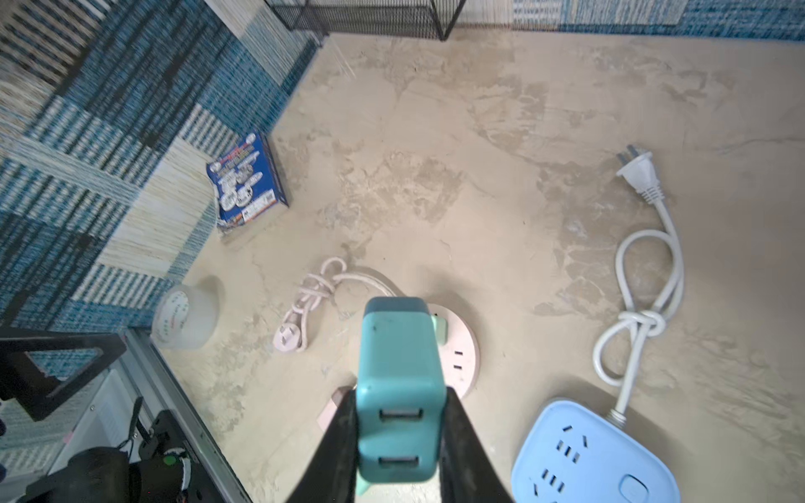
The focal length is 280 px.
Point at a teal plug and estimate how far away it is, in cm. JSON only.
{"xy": [401, 393], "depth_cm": 7.7}
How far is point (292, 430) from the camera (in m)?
0.37
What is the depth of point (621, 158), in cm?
30.9
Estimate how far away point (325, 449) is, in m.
0.07
